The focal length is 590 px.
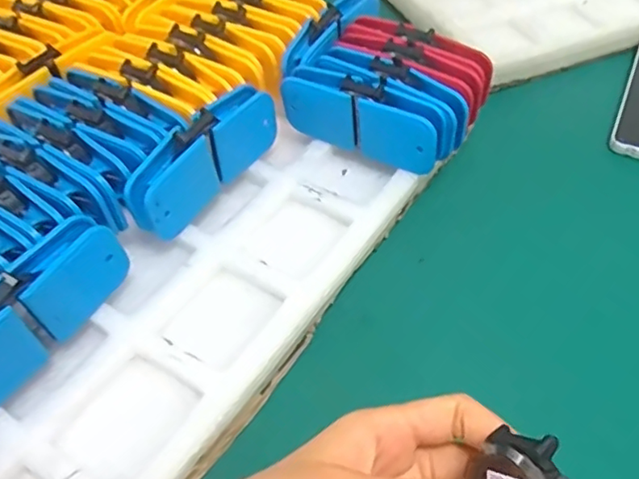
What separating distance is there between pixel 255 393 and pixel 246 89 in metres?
0.193

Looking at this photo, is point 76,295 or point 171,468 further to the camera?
point 76,295

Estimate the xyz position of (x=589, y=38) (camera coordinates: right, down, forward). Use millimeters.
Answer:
(240, -179, 493)

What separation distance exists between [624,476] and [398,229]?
19.9cm

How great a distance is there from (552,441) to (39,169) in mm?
311

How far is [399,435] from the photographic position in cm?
22.7

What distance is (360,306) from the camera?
36.4 centimetres

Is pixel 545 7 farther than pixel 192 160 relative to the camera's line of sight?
Yes

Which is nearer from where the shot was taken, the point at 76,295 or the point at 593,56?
the point at 76,295

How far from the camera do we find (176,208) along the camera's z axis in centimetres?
35.9

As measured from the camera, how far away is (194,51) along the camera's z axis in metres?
0.424

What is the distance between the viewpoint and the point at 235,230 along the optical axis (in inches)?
14.69

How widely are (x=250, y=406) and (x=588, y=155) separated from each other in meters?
0.306

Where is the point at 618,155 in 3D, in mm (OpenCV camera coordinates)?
(231, -65, 427)

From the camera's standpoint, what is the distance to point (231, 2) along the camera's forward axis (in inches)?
18.08

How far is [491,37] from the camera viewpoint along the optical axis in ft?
1.617

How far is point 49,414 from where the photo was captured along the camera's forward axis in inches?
12.06

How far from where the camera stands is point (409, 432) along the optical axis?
228mm

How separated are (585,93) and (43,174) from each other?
406mm

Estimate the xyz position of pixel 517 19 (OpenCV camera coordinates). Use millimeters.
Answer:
(183, -203, 517)

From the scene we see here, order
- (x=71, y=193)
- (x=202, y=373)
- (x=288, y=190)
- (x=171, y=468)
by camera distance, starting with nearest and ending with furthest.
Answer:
(x=171, y=468), (x=202, y=373), (x=71, y=193), (x=288, y=190)

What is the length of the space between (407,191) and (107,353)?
0.654ft

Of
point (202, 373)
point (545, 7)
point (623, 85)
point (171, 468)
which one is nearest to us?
point (171, 468)
